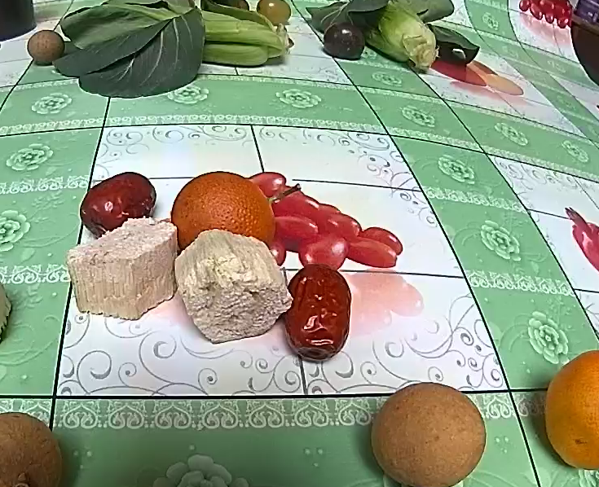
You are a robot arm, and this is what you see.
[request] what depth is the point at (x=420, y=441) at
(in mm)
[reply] 108 millimetres
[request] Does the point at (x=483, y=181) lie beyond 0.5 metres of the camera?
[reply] nope
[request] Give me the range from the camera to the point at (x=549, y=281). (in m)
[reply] 0.19 metres
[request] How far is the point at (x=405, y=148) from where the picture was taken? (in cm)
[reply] 24 centimetres
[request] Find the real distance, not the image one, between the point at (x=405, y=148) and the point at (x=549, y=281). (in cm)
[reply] 9 centimetres
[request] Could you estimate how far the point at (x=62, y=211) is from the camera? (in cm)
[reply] 17 centimetres
